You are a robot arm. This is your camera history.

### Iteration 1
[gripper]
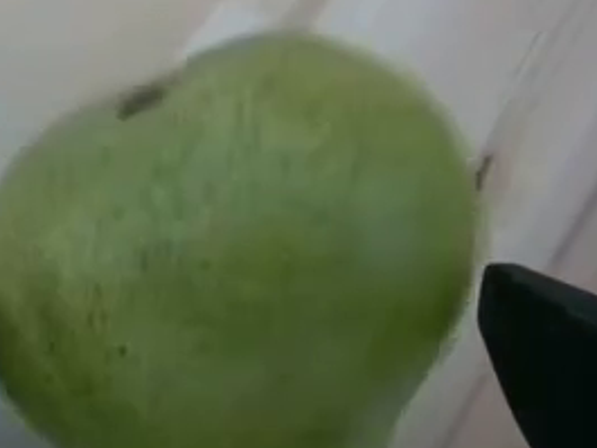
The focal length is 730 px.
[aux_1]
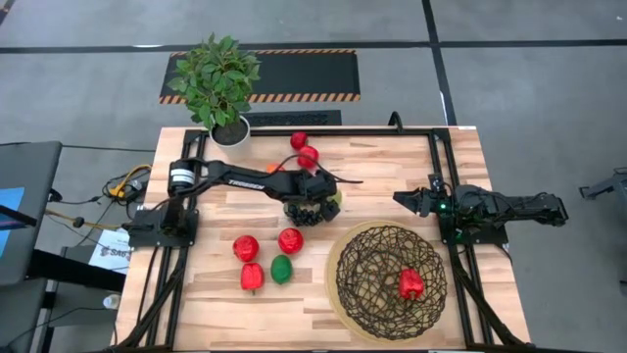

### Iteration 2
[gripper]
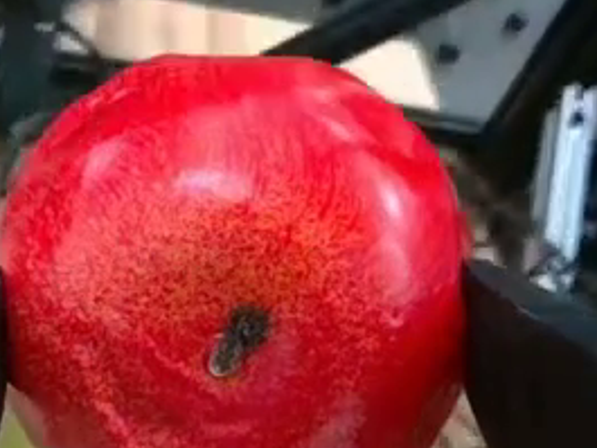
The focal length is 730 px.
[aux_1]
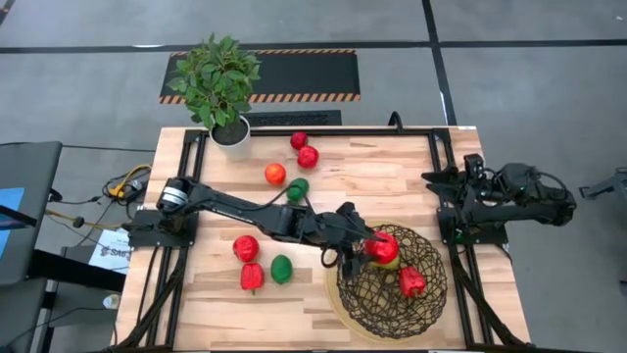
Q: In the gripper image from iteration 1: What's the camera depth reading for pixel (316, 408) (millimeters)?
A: 107
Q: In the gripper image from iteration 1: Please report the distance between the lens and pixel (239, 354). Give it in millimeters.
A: 100
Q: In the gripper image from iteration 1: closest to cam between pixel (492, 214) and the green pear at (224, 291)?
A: green pear at (224, 291)
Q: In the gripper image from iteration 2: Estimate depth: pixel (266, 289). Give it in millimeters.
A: 94
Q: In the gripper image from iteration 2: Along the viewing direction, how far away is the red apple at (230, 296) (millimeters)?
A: 94
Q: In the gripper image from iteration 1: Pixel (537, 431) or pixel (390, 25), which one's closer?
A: pixel (537, 431)
